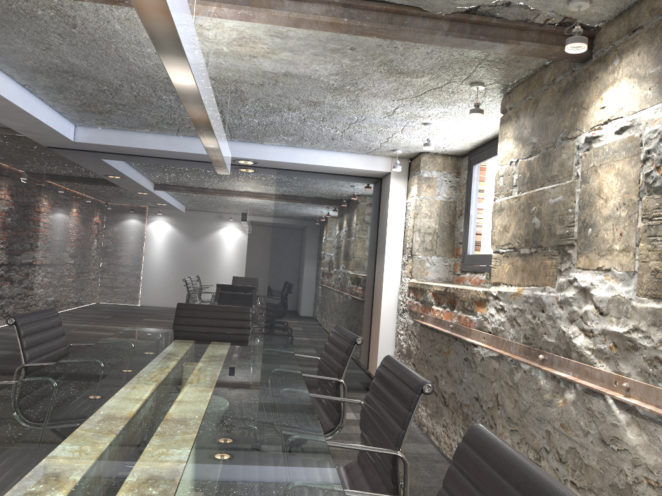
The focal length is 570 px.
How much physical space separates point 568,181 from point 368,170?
2.80 meters

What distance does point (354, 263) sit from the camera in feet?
17.7

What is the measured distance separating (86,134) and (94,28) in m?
2.33

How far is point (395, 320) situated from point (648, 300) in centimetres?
327

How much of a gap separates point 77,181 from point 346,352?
3.65m

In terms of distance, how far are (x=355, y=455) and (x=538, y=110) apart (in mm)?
2232

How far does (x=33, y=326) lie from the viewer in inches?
97.2

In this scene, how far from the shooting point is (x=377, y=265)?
5.35 meters

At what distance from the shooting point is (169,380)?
195 centimetres

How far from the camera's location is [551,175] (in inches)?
99.1

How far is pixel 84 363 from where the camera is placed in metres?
2.13

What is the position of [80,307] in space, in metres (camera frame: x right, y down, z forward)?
(-2.24, 0.53, 5.12)

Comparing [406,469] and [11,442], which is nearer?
[11,442]

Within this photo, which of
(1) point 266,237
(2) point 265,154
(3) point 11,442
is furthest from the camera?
(1) point 266,237

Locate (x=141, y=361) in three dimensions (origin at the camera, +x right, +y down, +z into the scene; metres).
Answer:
(-0.74, 0.45, 2.25)

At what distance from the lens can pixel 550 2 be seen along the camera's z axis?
6.82 ft

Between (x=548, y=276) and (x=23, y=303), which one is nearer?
(x=548, y=276)

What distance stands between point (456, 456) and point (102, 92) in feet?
11.1

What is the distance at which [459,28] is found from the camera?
7.44ft

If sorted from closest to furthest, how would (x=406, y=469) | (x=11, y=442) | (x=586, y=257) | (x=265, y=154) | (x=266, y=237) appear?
(x=11, y=442) → (x=406, y=469) → (x=586, y=257) → (x=265, y=154) → (x=266, y=237)

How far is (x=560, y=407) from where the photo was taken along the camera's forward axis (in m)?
2.30

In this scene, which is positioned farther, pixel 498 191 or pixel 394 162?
pixel 394 162

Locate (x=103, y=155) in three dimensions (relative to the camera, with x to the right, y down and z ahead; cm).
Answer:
(-206, -84, 517)
